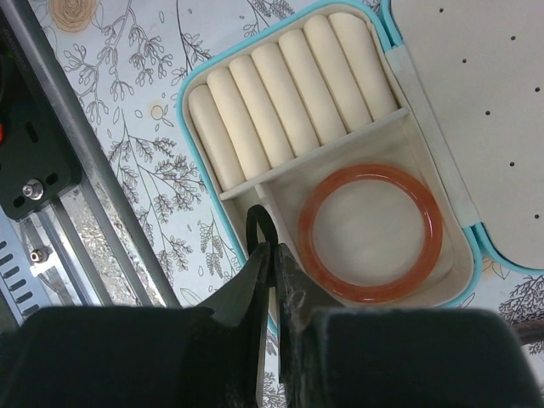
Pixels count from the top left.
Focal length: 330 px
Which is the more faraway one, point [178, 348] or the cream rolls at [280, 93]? The cream rolls at [280, 93]
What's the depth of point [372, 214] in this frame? 180 millimeters
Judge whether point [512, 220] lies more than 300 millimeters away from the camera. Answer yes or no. No
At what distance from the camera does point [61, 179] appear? 226 millimeters
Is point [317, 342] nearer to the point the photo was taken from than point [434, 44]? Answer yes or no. Yes
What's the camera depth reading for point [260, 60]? 167 millimeters
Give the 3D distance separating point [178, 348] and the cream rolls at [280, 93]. 153 millimeters
